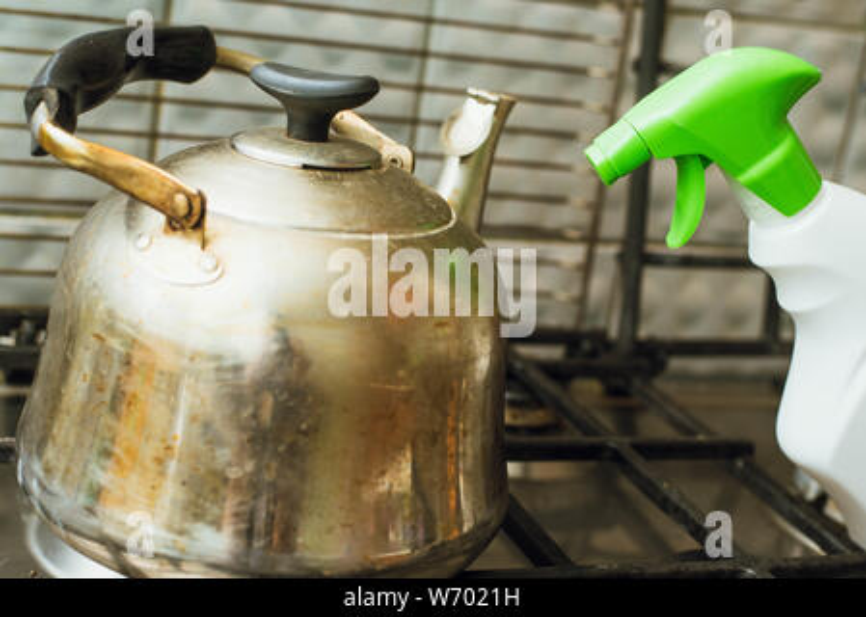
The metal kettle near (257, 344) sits 0.63 m from the camera.
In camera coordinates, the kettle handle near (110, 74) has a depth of 0.71 m.
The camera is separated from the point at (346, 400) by 0.64 m.
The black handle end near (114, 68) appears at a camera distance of 0.71 m.
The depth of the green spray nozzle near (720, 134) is 0.71 m.
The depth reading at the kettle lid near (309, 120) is 0.69 m.
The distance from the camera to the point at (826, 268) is 0.74 m.
